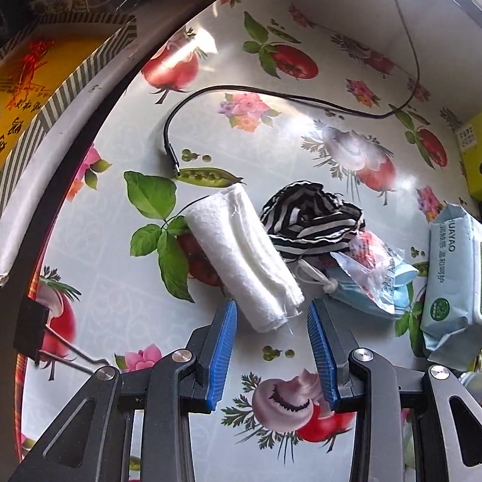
If you use the blue face mask pack as a reference, is the folded white towel near (x=244, y=253) on the left or the right in the photo?
left
Is the folded white towel near (x=244, y=253) too wide to fit in the gripper, which opens to 2 centimeters? True or false?
true
Toward the blue face mask pack near (x=372, y=286), how far does the black-and-white striped cloth near (x=311, y=219) need to go in each camera direction: left/right, up/down, forward/back?
right 4.3 centimeters, down 4.9 centimeters, back 1.6 centimeters
